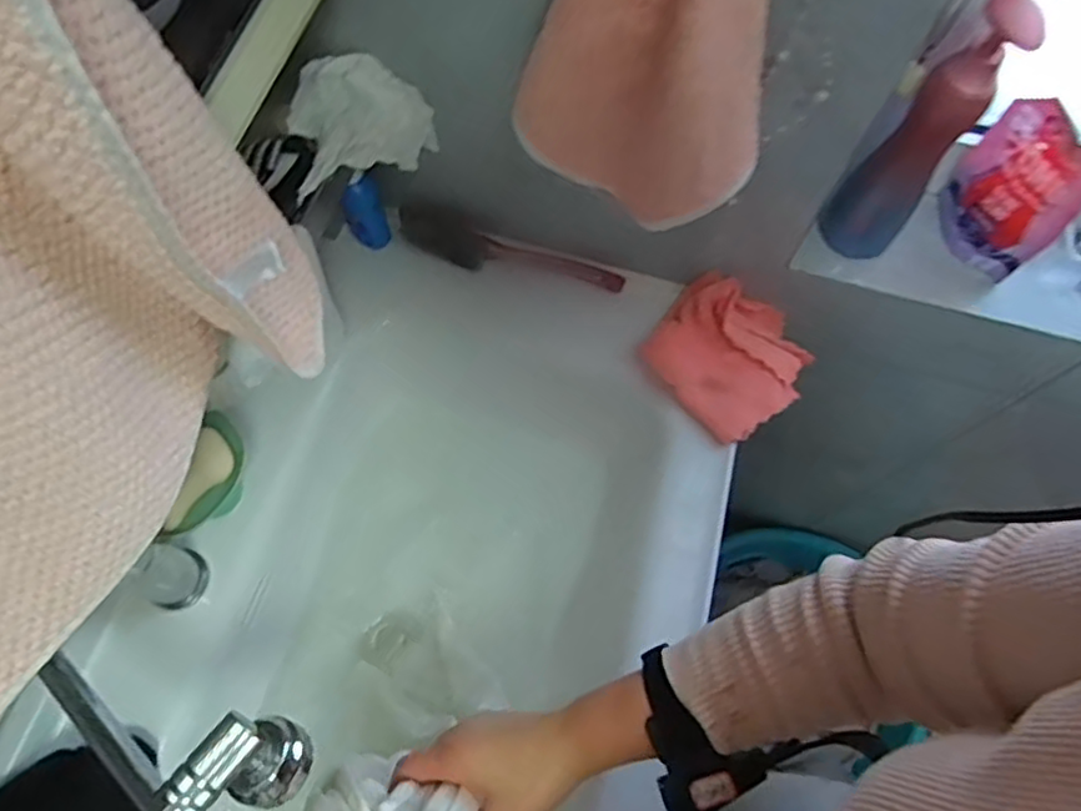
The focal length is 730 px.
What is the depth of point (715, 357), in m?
0.684
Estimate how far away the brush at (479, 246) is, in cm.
72.4
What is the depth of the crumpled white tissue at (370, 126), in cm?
59.4
